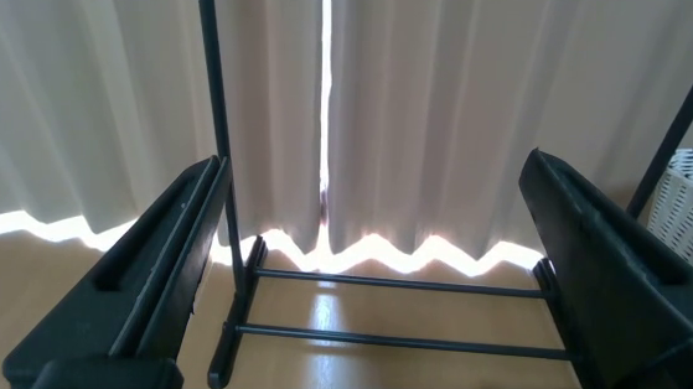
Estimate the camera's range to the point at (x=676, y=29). 72.9 cm.
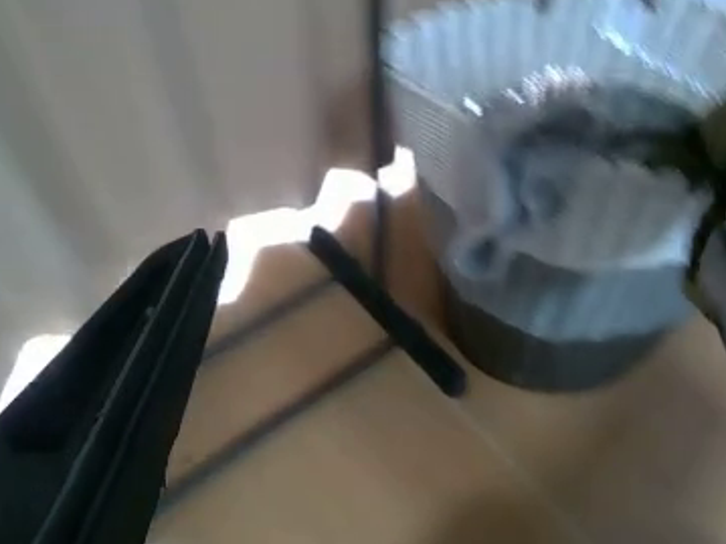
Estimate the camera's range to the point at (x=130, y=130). 81.9 cm.
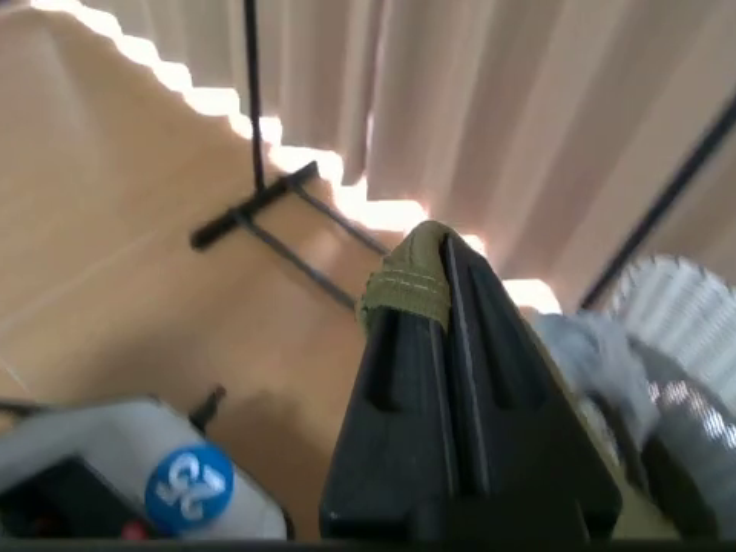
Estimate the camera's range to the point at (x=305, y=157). 120.4 cm.
